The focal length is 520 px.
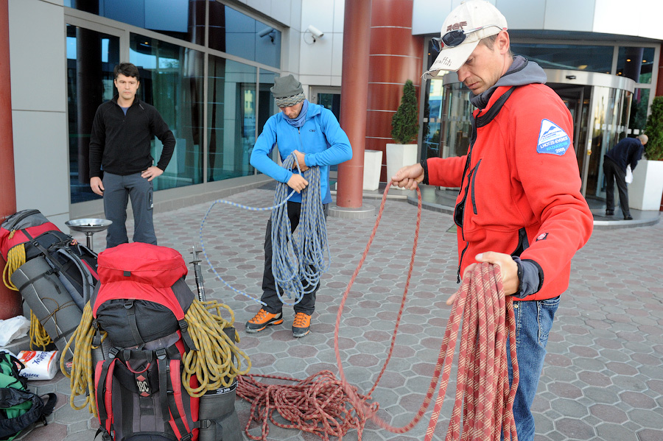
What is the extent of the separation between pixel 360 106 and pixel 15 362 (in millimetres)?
6734

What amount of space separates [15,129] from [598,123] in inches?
363

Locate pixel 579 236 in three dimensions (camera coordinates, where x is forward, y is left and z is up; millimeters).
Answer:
(1268, -599, -39)

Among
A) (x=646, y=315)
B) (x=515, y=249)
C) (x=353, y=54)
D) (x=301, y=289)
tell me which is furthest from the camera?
(x=353, y=54)

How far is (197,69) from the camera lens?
9188 millimetres

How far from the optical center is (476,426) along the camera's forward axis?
1.36 metres

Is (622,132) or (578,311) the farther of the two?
(622,132)

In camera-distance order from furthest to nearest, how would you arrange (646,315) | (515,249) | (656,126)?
1. (656,126)
2. (646,315)
3. (515,249)

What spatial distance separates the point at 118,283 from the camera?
6.88 feet

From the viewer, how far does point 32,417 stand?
7.88 feet

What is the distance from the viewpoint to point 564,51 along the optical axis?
40.3 feet

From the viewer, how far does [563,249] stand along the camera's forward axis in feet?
4.08

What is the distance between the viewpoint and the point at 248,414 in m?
2.71

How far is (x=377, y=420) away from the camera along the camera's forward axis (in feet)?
4.91

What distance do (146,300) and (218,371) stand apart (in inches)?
16.4

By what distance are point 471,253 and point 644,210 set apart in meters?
10.6

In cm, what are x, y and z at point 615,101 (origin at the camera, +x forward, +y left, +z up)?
(977, -529, 222)

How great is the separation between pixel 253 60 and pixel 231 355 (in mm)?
9951

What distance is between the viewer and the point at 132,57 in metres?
7.56

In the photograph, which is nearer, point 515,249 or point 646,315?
point 515,249

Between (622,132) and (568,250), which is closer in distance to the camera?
(568,250)

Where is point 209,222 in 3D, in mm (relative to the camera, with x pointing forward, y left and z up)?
(7539, 1753, -32)

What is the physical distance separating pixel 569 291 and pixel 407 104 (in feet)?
25.1
